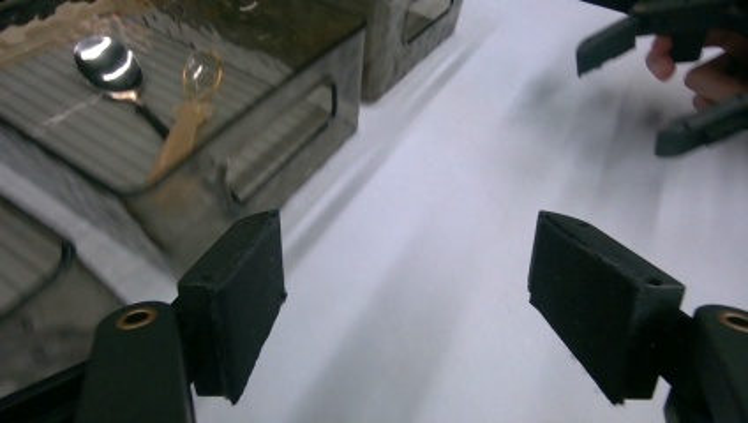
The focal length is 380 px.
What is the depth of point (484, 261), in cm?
21.3
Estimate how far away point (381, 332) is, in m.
0.185
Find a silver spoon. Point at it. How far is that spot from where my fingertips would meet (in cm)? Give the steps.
Where the fingertips would meet: pixel (406, 237), depth: about 11.4 cm
Silver spoon: pixel (108, 64), depth: about 25.1 cm
Forward = object depth - fingertip depth = 25.1 - 11.4 = 13.7 cm
Right of the fingertips: about -18.5 cm
Down from the fingertips: about -10.5 cm
Straight-line distance = sqrt(forward^2 + right^2 + down^2) = sqrt(13.7^2 + (-18.5)^2 + (-10.5)^2) = 25.3 cm
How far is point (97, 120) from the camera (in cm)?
24.9
